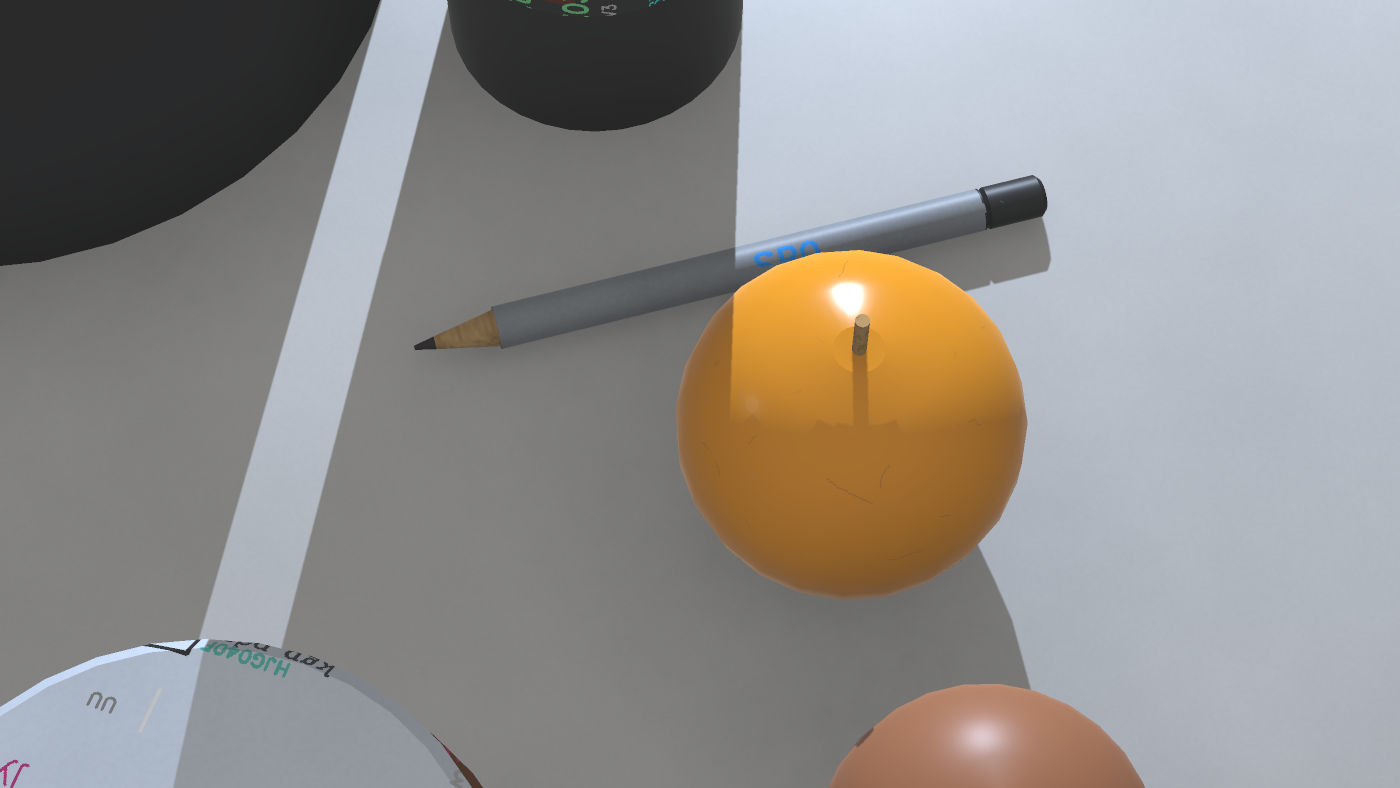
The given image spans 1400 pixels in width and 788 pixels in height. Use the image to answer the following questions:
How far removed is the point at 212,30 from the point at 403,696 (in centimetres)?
12.5

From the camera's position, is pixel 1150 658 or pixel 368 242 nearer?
pixel 1150 658

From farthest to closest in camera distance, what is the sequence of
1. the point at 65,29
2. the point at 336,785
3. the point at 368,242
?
the point at 368,242 > the point at 65,29 > the point at 336,785

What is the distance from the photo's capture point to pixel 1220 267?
1.756 feet

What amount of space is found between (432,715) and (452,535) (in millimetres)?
35

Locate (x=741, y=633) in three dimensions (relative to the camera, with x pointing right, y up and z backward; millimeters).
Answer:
(8, -44, -501)

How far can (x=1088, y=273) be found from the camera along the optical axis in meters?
0.535

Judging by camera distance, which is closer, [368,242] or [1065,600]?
[1065,600]

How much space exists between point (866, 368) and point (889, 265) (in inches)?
0.96

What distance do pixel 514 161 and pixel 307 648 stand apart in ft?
0.358

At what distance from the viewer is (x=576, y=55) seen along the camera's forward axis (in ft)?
1.723

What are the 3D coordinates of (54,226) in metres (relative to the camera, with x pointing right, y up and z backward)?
(-0.123, 0.032, -0.525)

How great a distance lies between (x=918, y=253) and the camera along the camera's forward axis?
21.13 inches

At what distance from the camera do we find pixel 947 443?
461 millimetres

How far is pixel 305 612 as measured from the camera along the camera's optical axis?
0.502 metres

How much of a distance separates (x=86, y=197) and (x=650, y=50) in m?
0.111

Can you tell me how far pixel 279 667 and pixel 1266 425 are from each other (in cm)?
23.6

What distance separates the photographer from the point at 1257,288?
53.3 cm

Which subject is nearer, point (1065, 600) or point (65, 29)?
point (65, 29)

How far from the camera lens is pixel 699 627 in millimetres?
501

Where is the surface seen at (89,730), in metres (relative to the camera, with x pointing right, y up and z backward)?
(-0.077, -0.042, -0.345)

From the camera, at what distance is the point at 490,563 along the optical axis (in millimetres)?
507

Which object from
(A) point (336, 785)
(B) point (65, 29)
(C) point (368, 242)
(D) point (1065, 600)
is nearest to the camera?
(A) point (336, 785)
